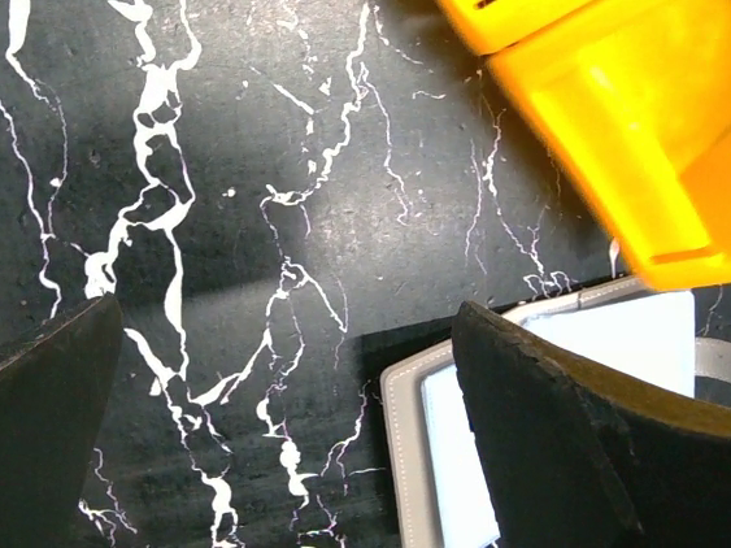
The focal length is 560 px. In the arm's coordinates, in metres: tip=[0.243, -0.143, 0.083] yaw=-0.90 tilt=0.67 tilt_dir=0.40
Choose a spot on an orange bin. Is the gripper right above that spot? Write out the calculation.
Orange bin: at (696, 135)
Where the gripper would land: (247, 246)
Gap right in the image: about 0.195 m
Gap up in the image: about 0.040 m
Image right, in the arm's axes = (cos(yaw), sin(yaw)) = (cos(-0.90), sin(-0.90)) = (0.622, -0.783)
Image up, in the arm's axes = (-sin(yaw), cos(yaw)) = (0.783, 0.622)
Move = gap right * image right + gap up * image up = 0.195 * (0.622, -0.783) + 0.040 * (0.783, 0.622) = (0.153, -0.128) m
New position = tip + move = (0.243, -0.143) + (0.153, -0.128) = (0.396, -0.271) m
Length of the move = sqrt(0.153^2 + (-0.128)^2) = 0.199 m
Lined up (within 0.02 m)? 0.199 >= 0.02, so no
